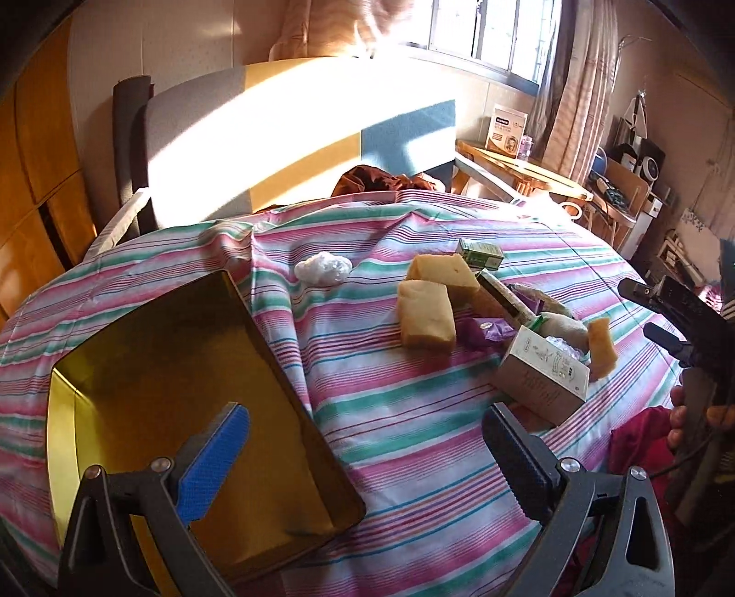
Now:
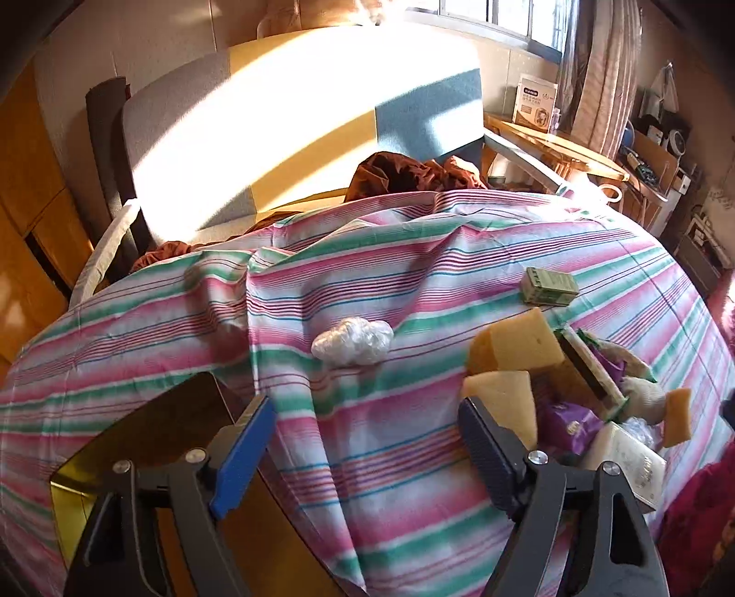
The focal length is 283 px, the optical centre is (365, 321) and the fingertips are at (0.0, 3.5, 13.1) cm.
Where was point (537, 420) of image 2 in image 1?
[455, 320]
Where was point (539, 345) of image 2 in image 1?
[456, 273]
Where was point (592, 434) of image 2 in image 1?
[507, 337]
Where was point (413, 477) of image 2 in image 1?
[360, 352]
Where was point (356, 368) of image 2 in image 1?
[323, 288]
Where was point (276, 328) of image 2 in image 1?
[271, 263]
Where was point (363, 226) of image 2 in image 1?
[337, 207]
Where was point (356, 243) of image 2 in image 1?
[332, 217]
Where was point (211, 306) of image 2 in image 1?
[223, 250]
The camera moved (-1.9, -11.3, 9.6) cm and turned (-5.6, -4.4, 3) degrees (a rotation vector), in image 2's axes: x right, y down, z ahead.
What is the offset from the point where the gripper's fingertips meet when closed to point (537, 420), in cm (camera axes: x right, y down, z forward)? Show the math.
Match in image 1: (455, 320)
Lens distortion: too large to triangulate
Depth by eye ≈ 20.2 cm
Right of the camera ≈ 15.0 cm
Down from the camera ≈ 8.7 cm
From the fingertips = (right, down, depth) - fingertips = (15.0, 8.7, 20.2) - (0.0, 3.5, 13.1) = (15.0, 5.2, 7.1) cm
Between the fingers? no
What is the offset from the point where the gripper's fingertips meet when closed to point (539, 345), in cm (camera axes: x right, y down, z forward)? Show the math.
Match in image 1: (456, 273)
Lens distortion: too large to triangulate
Depth by eye ≈ 20.4 cm
Right of the camera ≈ 14.5 cm
Down from the camera ≈ 2.0 cm
From the fingertips = (right, down, depth) - fingertips = (14.5, 2.0, 20.4) - (0.0, 3.5, 13.1) = (14.5, -1.5, 7.3) cm
Between the fingers? no
